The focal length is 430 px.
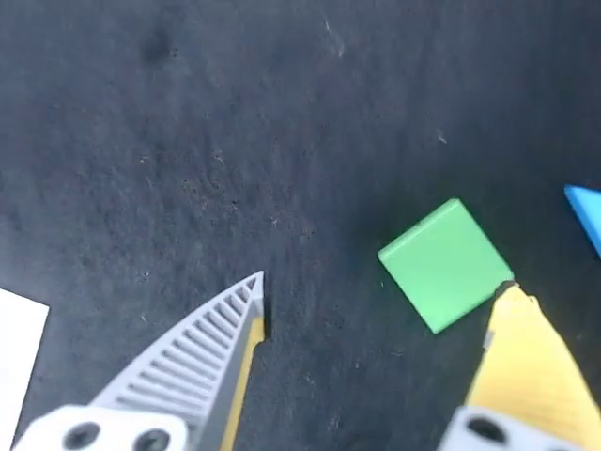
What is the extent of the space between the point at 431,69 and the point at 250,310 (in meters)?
0.107

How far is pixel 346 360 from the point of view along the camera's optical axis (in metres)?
0.167

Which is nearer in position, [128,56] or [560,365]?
[560,365]

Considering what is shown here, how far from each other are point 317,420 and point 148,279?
8.7cm

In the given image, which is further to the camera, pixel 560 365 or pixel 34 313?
pixel 34 313

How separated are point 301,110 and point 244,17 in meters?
0.039

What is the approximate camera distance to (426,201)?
15.8 cm

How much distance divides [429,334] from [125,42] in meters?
0.159

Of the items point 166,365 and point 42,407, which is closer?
point 166,365

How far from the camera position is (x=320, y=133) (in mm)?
158

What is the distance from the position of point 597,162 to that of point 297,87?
4.35 inches

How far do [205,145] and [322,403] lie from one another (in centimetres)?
11.1

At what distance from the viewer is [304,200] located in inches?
6.35

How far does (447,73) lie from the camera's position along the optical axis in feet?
0.501

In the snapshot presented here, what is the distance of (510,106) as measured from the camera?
0.152m

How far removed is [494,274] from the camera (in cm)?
14.9

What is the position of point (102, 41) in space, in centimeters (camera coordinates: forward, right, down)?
(16.0, -7.0, -6.7)

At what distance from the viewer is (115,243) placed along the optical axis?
6.64 inches

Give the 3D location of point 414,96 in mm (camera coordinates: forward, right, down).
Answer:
(154, 45, -45)

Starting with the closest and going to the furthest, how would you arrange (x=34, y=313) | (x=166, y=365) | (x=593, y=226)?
1. (x=166, y=365)
2. (x=593, y=226)
3. (x=34, y=313)

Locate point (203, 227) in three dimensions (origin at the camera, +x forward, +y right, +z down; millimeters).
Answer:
(165, -34, 3)

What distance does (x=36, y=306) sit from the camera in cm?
17.3

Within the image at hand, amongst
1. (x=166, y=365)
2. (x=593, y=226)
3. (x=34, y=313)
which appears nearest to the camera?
(x=166, y=365)
